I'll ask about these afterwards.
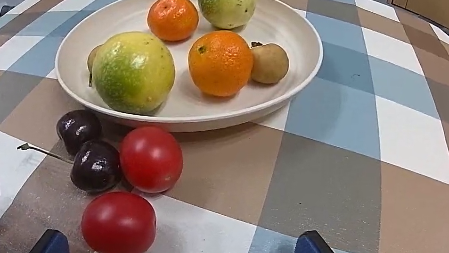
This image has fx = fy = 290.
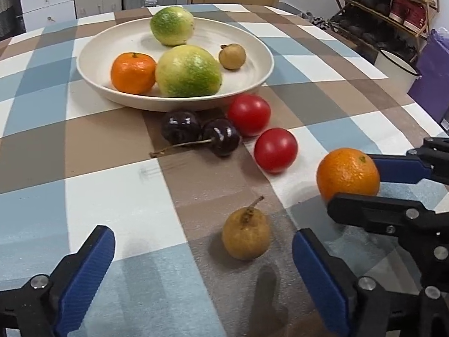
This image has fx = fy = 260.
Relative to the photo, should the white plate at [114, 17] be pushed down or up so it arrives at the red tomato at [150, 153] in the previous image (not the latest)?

down

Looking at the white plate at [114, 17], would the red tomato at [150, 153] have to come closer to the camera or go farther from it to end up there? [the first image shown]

farther

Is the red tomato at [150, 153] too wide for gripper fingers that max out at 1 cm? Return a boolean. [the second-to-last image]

true

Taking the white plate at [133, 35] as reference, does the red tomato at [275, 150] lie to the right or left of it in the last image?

right

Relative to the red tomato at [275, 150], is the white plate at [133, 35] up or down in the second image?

up

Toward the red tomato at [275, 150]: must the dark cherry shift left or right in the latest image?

right

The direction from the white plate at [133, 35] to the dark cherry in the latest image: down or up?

down

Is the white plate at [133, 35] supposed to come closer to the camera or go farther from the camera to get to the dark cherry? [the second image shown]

closer

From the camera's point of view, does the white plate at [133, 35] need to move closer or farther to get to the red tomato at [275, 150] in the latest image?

closer

